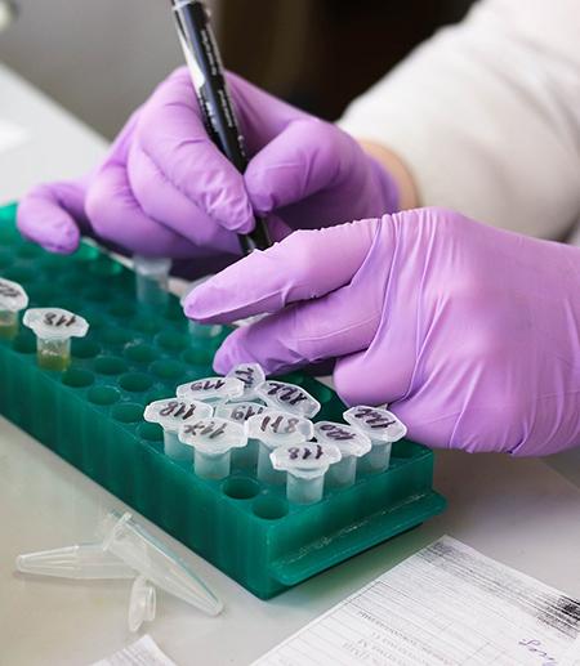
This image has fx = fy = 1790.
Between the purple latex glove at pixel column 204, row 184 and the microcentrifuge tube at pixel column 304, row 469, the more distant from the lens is the purple latex glove.
